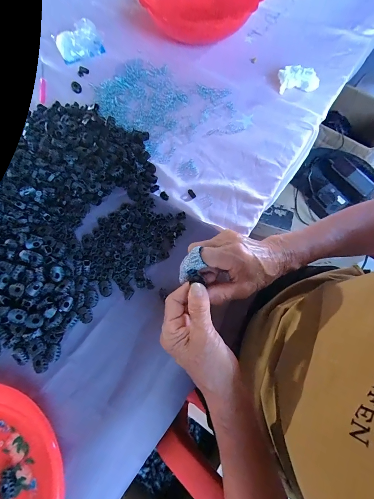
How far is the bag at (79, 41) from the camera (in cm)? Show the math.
Endpoints: (59, 52), (98, 33)
True size ~ 8.6 cm
Size in the image = sqrt((98 - 59)**2 + (52 - 33)**2) = 43 px
Focal length ~ 250 px
Depth = focal length * true size / size in the image = 250 * 8.6 / 43 = 50.0 cm
